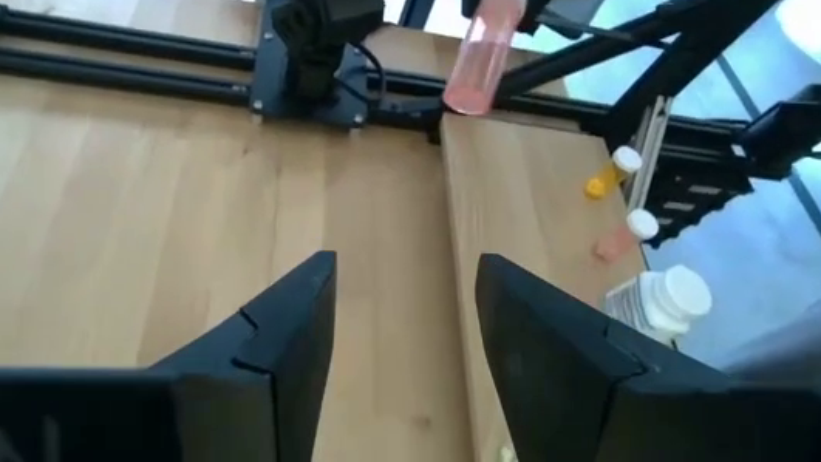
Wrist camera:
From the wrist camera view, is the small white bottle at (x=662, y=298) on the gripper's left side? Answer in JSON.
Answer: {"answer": false}
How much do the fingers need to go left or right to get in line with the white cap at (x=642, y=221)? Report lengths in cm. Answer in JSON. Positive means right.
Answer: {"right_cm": 23.3}
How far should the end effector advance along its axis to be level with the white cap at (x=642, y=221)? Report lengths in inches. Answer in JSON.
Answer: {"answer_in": 12.0}
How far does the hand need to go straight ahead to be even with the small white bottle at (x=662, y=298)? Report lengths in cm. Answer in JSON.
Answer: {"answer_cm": 23.3}
